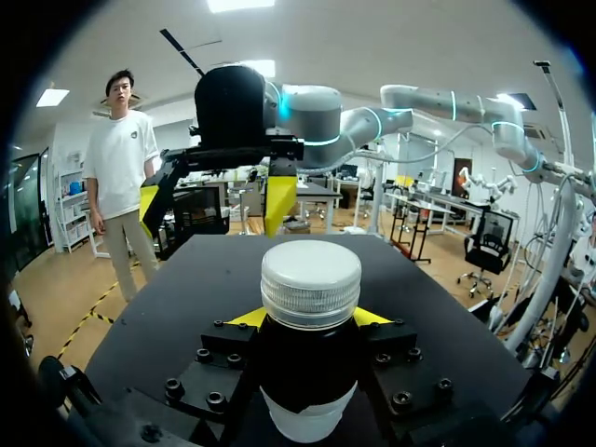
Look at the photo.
From the camera, how far is the cap @ x=312, y=282? Tell me briefly.
Answer: About 0.065 m.
depth from camera for point x=181, y=207
Tell me briefly.
Answer: Close to 1.582 m.
Let me know the depth of point x=154, y=215. Tell me briefly.
Answer: Approximately 0.115 m.
From the camera, how far is point x=207, y=199? Answer in a sentence.
Answer: It's about 1.625 m away.
Who is nearer to the camera, point x=280, y=95 or point x=364, y=212? Answer in a sentence.
Answer: Point x=280, y=95 is in front.
